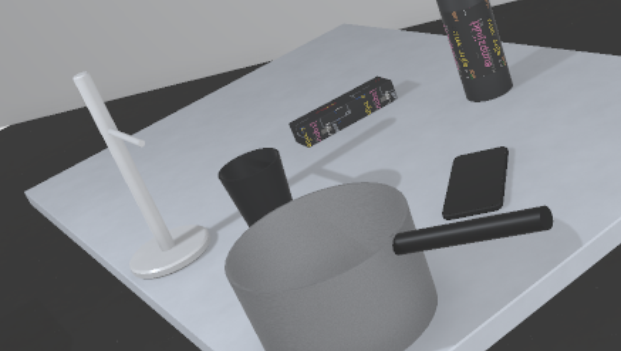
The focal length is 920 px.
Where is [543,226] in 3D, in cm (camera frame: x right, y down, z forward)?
(19.9, 4.4, 77.1)

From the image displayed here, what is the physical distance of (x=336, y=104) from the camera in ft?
4.926

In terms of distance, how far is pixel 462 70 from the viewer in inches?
54.52

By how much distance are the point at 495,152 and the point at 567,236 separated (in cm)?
24.5

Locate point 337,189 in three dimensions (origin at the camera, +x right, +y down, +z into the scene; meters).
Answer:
(0.031, 0.016, 1.036)

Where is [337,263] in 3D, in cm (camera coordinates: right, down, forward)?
(3.2, 10.3, 107.7)

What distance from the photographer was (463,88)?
1.415m

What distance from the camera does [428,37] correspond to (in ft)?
5.757

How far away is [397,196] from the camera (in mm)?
975

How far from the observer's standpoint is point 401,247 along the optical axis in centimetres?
88.0

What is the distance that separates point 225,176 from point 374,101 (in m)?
0.386

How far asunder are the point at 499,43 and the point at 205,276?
1.830 feet

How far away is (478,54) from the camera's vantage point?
1.356m

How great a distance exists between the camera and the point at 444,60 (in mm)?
1613

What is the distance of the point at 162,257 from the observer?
50.30 inches

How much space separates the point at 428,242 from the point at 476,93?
22.99 inches
